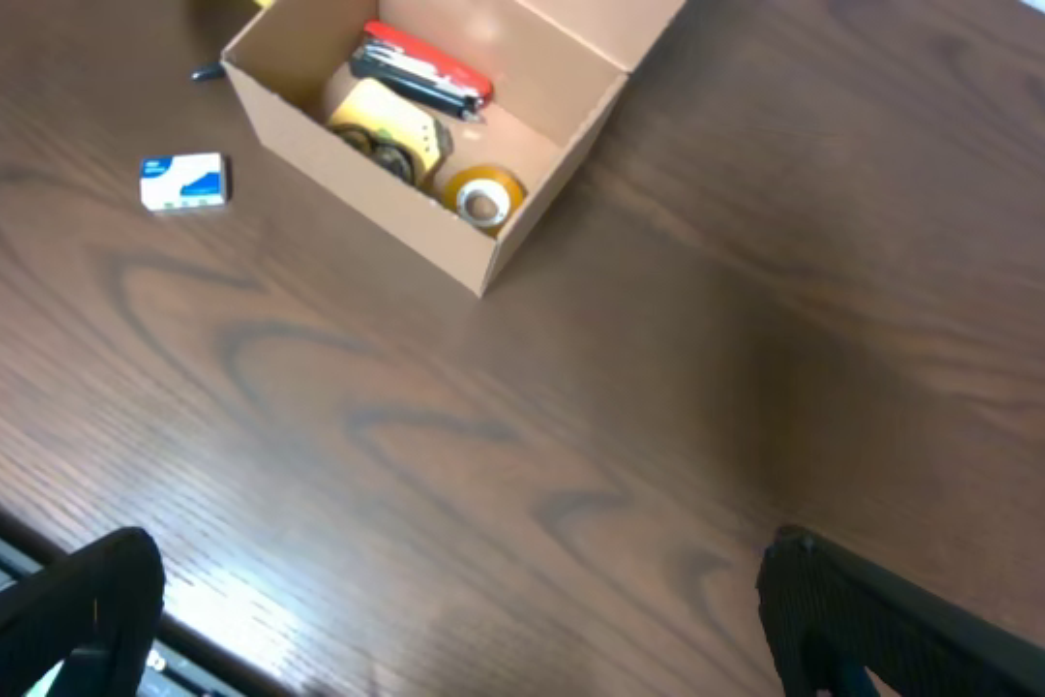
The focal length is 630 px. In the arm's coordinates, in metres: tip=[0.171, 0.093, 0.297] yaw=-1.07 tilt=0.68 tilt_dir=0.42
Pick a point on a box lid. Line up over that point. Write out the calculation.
Box lid: at (618, 28)
Where the gripper would land: (421, 525)
Offset right in the picture ≈ 0.109 m
Offset up in the picture ≈ 0.284 m
Picture right, in the arm's axes = (cos(yaw), sin(yaw)) = (cos(-1.07), sin(-1.07)) = (0.480, -0.877)
Picture up, in the arm's axes = (-sin(yaw), cos(yaw)) = (0.877, 0.480)
Move = offset right · picture right + offset up · picture up = 0.109 · (0.480, -0.877) + 0.284 · (0.877, 0.480) = (0.301, 0.041) m
New position = tip + move = (0.171, 0.093) + (0.301, 0.041) = (0.472, 0.134) m
Length of the move = √(0.301² + 0.041²) = 0.304 m
Lined up before the move (within 0.02 m)? 0.304 ≥ 0.02, so no
